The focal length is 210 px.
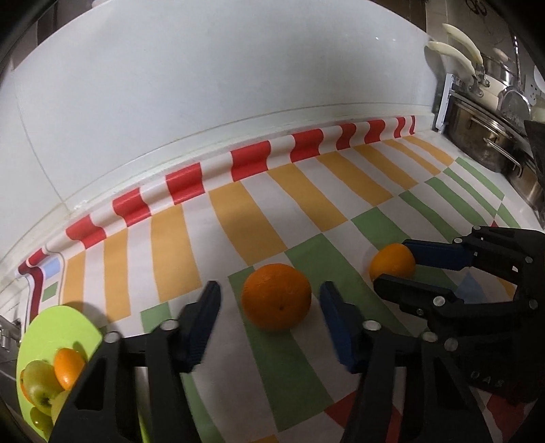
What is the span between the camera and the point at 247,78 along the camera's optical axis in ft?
0.579

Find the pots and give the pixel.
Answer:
(491, 143)

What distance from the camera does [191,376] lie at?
4.10 inches

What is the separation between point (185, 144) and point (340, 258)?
188mm

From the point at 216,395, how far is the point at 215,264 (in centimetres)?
9.9

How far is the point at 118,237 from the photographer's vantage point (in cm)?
18.9

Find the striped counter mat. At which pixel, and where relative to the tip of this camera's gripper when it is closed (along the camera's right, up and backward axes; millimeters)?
(238, 218), offset (-29, 47, -63)

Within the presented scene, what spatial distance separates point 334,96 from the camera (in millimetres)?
233

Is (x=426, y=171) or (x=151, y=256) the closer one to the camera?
(x=151, y=256)

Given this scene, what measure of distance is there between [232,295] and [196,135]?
166 millimetres

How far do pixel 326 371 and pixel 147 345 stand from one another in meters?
0.101

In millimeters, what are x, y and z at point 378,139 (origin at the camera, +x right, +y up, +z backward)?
(181, 153, -291)

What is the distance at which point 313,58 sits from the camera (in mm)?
183

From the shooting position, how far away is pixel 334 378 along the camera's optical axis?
100 mm

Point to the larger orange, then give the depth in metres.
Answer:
(277, 296), 0.106 metres

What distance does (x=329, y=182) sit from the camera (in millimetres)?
220

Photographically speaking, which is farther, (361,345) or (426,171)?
(426,171)

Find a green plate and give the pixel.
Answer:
(64, 323)

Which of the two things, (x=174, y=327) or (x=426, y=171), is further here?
(x=426, y=171)

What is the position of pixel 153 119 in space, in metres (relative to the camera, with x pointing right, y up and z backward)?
(-0.115, 0.110, -0.162)

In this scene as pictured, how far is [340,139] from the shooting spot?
25.4 cm

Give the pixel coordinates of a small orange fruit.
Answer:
(68, 366)
